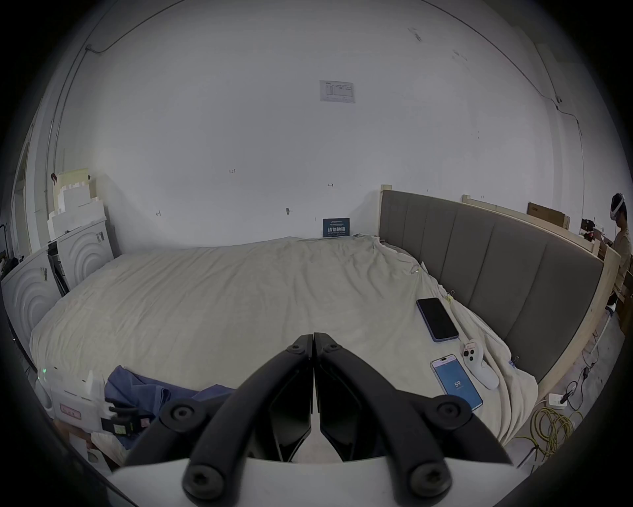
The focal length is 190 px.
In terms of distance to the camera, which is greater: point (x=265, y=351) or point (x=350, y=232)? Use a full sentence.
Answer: In this photo, of point (x=265, y=351) and point (x=350, y=232), the more distant one is point (x=350, y=232).
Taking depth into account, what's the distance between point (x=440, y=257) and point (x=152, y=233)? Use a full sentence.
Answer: Between point (x=440, y=257) and point (x=152, y=233), the distance is 1.777 meters.
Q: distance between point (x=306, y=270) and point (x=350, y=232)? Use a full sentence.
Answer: The straight-line distance between point (x=306, y=270) and point (x=350, y=232) is 0.611 meters.
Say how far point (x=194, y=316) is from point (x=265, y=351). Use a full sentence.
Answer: The distance of point (x=194, y=316) from point (x=265, y=351) is about 0.272 meters.
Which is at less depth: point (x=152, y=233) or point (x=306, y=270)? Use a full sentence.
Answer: Comparing point (x=152, y=233) and point (x=306, y=270), the smaller distance from the camera belongs to point (x=306, y=270).
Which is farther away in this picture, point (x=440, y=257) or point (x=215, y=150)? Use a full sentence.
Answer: Of point (x=440, y=257) and point (x=215, y=150), the more distant from the viewpoint is point (x=215, y=150).
